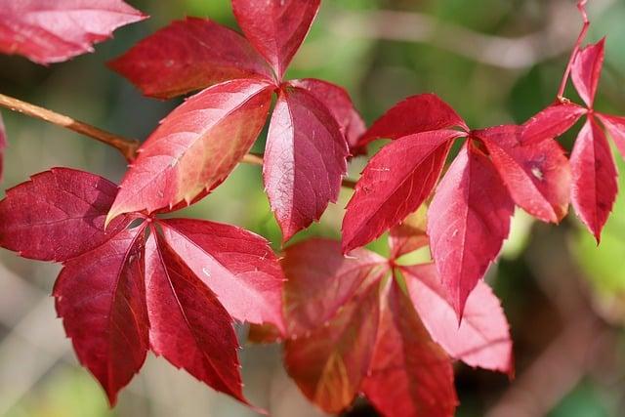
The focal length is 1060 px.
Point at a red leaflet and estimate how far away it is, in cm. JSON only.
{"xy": [107, 310], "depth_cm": 39.6}
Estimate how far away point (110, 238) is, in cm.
39.9
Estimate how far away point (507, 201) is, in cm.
39.9
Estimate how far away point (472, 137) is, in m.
0.407
